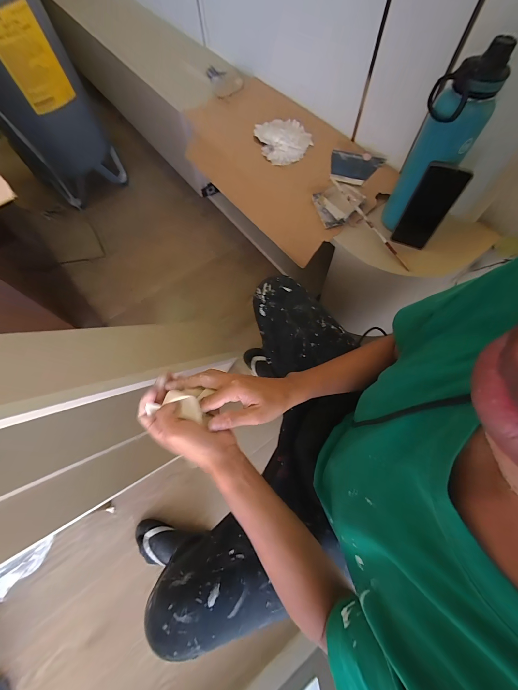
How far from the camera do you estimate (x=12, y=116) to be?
1.06 m

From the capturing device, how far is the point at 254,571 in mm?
384

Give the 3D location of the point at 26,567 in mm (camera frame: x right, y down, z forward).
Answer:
(-530, 510, 594)

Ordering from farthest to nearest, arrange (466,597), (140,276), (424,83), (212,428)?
(140,276), (424,83), (212,428), (466,597)

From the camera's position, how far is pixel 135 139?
56.85 inches

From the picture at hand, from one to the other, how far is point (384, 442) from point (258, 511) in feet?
0.59

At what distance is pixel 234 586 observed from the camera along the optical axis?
1.198 ft

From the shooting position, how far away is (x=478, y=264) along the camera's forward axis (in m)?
0.65

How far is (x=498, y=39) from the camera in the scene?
0.37 metres

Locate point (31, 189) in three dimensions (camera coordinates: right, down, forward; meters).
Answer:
(-1.103, -0.754, 1.288)

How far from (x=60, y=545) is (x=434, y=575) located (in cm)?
108.0

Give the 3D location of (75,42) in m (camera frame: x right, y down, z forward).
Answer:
(-0.817, -1.349, 1.191)

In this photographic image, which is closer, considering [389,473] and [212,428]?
[389,473]

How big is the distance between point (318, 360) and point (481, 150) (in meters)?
0.55

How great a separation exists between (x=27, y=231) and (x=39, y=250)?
0.10 metres

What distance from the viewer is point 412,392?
0.27 metres

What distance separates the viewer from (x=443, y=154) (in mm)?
458

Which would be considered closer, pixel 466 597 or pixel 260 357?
pixel 466 597

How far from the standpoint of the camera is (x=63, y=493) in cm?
54.9

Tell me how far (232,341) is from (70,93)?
1139mm

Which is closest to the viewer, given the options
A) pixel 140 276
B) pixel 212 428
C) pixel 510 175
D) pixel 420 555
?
pixel 420 555

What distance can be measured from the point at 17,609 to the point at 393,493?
116.3cm
